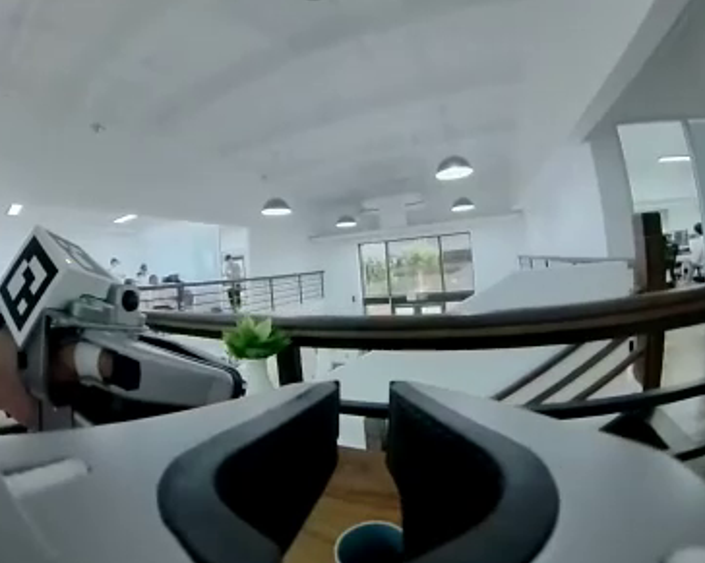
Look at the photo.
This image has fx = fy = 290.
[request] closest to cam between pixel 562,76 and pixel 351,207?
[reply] pixel 562,76
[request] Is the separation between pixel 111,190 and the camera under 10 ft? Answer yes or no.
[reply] No.
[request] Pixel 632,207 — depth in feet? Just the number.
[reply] 7.5
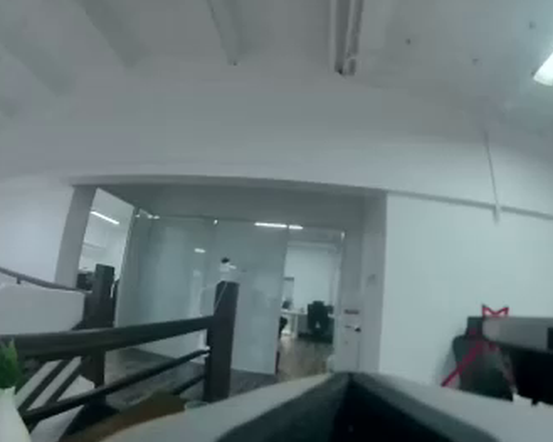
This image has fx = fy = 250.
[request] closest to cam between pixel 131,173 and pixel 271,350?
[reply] pixel 131,173
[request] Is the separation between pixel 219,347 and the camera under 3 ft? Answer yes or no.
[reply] No.
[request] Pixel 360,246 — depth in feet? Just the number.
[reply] 13.3
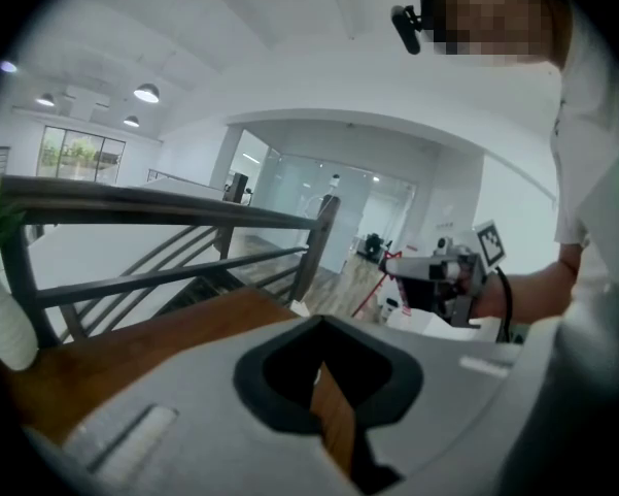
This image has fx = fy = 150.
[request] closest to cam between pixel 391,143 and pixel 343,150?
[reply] pixel 391,143
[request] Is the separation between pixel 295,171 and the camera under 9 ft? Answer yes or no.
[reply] No.
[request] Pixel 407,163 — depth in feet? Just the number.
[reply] 9.1
